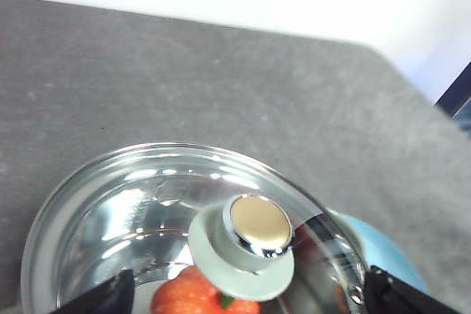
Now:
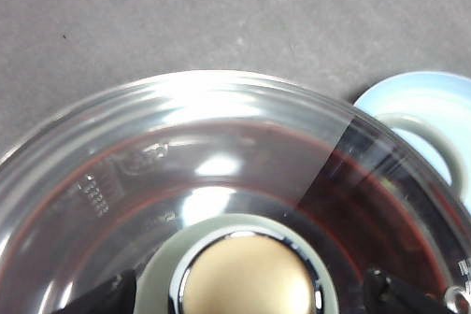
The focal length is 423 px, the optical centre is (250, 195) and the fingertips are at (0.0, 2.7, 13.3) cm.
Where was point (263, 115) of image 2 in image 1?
[259, 189]
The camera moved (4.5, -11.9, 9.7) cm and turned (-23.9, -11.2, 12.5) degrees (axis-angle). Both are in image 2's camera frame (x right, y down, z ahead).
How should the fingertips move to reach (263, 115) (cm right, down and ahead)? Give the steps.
Match in image 1: (259, 189)
Lens distortion: small
Corrected for the turn = (259, 189) rotated by (23.9, 11.2, -12.5) degrees = (326, -13)
Parallax in y = -13 - 115 = -128 px
Pixels from centre = -13 - 195 = -208 px
Depth = (focal length * move down - pixels from centre * move ahead) / parallax = (423 * (-11.9) - (-208) * 9.7) / (-128) = (-5033.7 - (-2017.6)) / (-128) = -3016.1 / (-128) = 23.6 cm
Right of the camera = (x - centre x) * depth / focal length = (263 - 250) * 23.6 / 423 = 0.7 cm
Down from the camera = (y - centre y) * depth / focal length = (115 - 195) * 23.6 / 423 = -4.5 cm
Offset = (right, down, depth) - fingertips = (0.7, -4.5, 23.6) - (0.0, 2.7, 13.3) = (0.7, -7.2, 10.3) cm
Is that point where the fingertips would close? no
